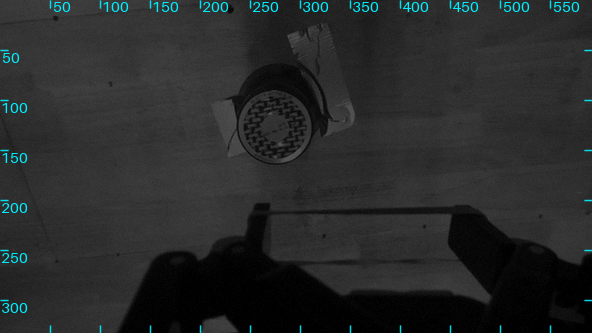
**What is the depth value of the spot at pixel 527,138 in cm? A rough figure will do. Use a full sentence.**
From the lens, the spot at pixel 527,138 is about 43 centimeters away.

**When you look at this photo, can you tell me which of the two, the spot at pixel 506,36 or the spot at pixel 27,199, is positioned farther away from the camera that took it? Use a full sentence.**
Checking the spot at pixel 506,36 against the spot at pixel 27,199, the farther from the camera turns out to be the spot at pixel 27,199.

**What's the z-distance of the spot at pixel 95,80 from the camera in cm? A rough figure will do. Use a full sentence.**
The spot at pixel 95,80 is at a depth of 40 centimeters.

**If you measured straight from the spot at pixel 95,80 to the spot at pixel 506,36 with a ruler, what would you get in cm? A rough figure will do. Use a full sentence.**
As the crow flies, the spot at pixel 95,80 to the spot at pixel 506,36 is 48 centimeters.

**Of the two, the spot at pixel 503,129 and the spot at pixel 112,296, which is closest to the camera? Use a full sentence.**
Of the spot at pixel 503,129 and the spot at pixel 112,296, the shallower in depth is the spot at pixel 503,129.

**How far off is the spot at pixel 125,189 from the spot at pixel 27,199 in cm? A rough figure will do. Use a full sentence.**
As the crow flies, the spot at pixel 27,199 to the spot at pixel 125,189 is 13 centimeters.

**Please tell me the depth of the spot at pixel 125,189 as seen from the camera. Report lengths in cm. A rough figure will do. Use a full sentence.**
The range from the camera to the spot at pixel 125,189 is 45 centimeters.

